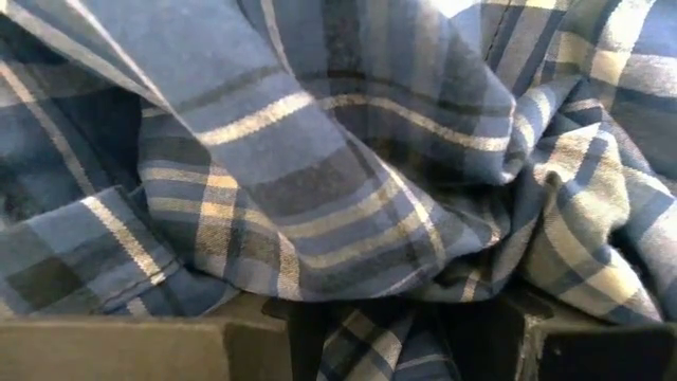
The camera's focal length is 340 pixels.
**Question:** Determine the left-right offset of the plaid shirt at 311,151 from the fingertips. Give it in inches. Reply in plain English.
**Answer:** I need to move sideways to line up with the plaid shirt at 311,151, and the move is 0.6 in to the left.

